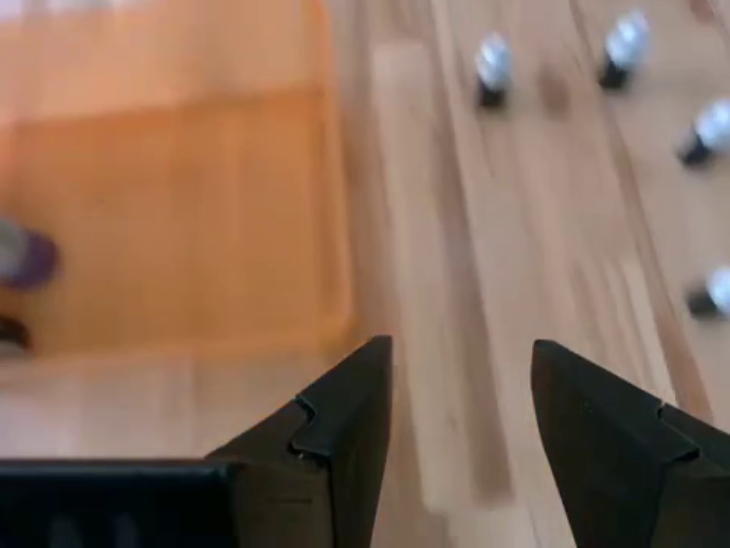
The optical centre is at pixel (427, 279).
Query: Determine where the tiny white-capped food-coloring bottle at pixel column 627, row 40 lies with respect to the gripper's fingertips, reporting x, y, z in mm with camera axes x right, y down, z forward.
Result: (99, -148, 156)
